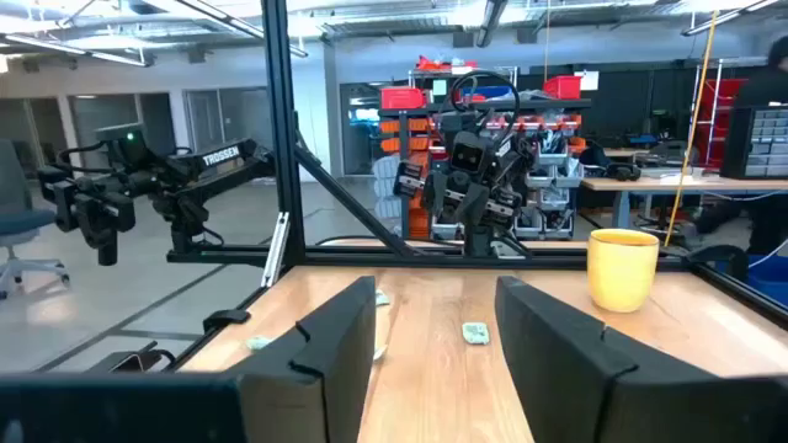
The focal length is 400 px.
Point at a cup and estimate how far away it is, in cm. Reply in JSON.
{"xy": [622, 247], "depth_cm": 52.2}
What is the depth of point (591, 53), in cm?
461.6
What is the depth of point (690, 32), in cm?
427.2
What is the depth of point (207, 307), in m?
2.700
